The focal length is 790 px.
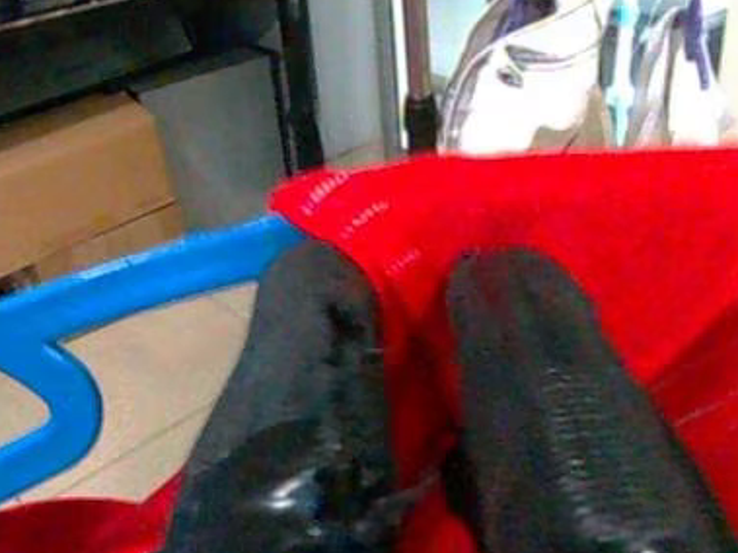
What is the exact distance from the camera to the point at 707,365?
10.9 centimetres

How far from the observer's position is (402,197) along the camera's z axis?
99 mm

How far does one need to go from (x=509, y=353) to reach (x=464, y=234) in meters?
0.028

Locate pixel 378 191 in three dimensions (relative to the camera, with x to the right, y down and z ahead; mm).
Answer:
(1, -11, 100)

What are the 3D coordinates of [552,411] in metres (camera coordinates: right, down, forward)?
(0.015, 0.011, 0.065)

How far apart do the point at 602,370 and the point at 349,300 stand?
26 mm

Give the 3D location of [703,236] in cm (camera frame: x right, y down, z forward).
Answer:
(4.5, -0.5, 10.5)

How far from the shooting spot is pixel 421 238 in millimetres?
97

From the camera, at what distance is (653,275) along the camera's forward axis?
0.104 metres

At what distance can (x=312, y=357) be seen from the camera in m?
0.071

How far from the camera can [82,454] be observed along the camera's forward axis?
165 millimetres

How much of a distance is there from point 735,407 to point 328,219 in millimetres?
61

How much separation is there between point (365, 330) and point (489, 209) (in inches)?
1.12

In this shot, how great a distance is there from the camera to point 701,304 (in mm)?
106

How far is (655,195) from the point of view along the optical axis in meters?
0.105

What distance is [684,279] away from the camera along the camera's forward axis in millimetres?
105

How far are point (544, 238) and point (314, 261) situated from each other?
0.034 meters
